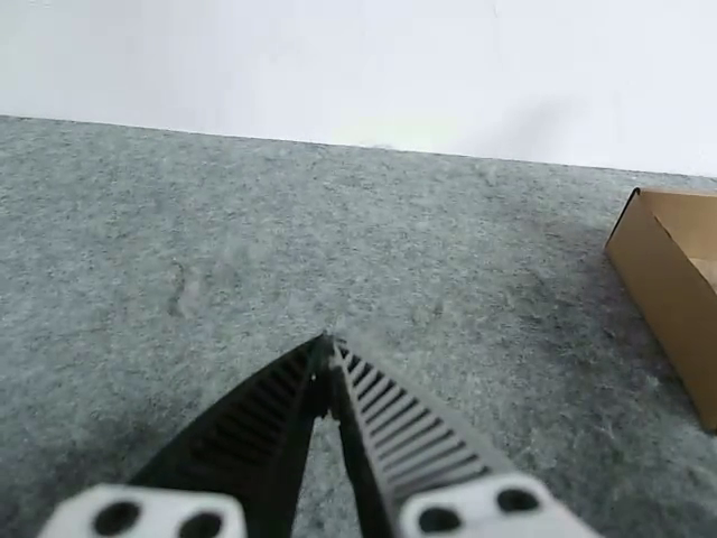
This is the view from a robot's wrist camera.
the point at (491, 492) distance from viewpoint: 0.075 m
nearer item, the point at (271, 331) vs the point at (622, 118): the point at (271, 331)
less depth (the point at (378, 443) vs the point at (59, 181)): the point at (378, 443)
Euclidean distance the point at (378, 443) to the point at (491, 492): 0.023 m
